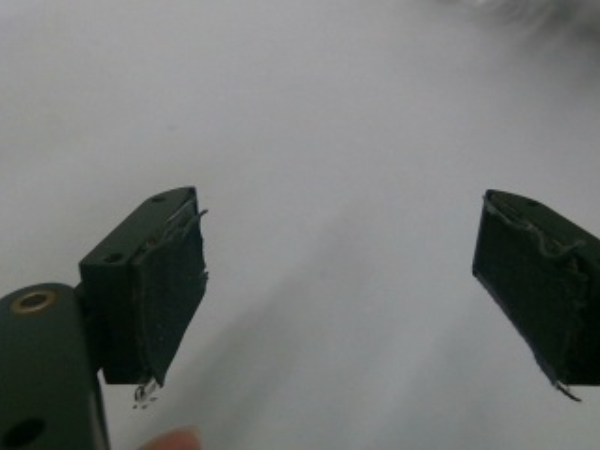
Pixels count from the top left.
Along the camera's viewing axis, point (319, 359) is 14cm out.
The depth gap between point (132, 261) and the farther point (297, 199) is 10cm.
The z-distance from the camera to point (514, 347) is 15cm.
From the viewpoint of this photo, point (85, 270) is 7cm away.
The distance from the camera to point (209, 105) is 20cm.
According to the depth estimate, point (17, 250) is 15cm from the camera.
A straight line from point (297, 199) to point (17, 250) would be 10cm long.
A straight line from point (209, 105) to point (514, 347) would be 17cm long.
